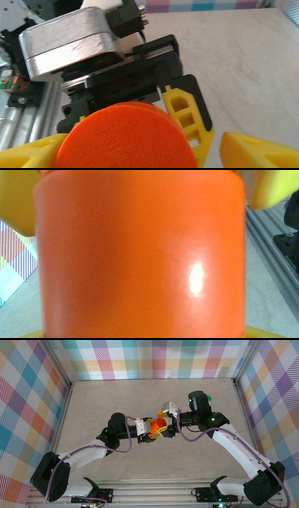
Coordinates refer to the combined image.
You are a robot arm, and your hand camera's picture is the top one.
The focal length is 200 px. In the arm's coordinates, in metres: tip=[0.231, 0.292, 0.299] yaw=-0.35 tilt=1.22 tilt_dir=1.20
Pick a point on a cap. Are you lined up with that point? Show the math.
Cap: pixel (127, 150)
Where the gripper would land if lowered straight down: (145, 144)
Error right in the picture ~ -0.007 m
Error up in the picture ~ -0.012 m
Picture right, in the arm's axes = (cos(yaw), sin(yaw)) = (cos(-0.35), sin(-0.35)) = (0.939, -0.343)
Picture up, in the arm's axes = (-sin(yaw), cos(yaw)) = (0.343, 0.939)
Move = error right * picture right + error up * picture up = -0.007 * (0.939, -0.343) + (-0.012) * (0.343, 0.939) = (-0.011, -0.009) m
Goal = tip + move = (0.231, 0.292) + (-0.011, -0.009) = (0.220, 0.283) m
Length of the move = sqrt((-0.011)**2 + (-0.009)**2) = 0.014 m
Lined up (within 0.02 m)? 0.014 < 0.02, so yes
